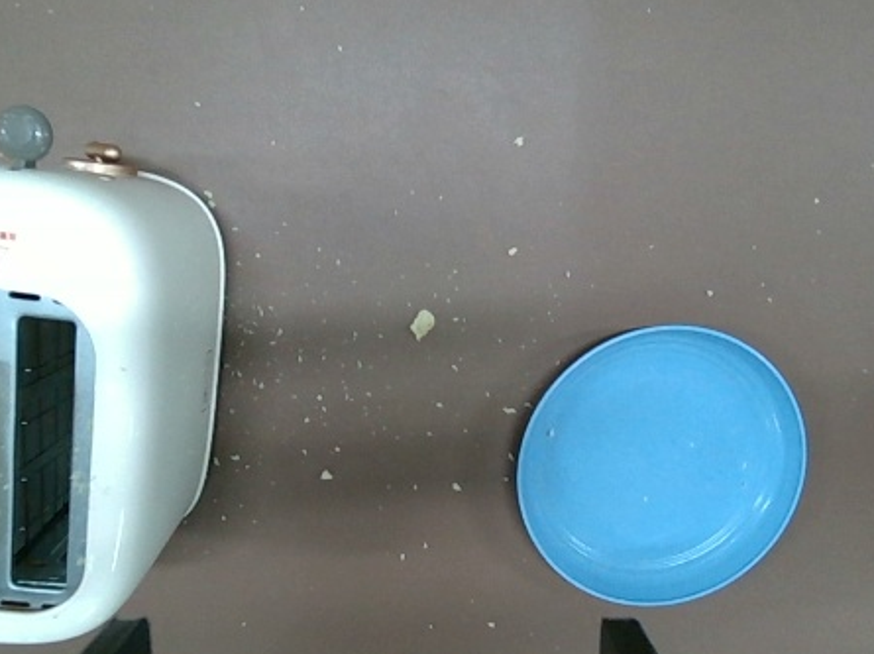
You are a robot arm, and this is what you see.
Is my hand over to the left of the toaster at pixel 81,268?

No

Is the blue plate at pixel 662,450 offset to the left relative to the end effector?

No

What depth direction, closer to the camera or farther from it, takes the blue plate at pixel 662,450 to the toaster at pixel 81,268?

Closer

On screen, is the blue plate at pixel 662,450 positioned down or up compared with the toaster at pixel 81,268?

Down

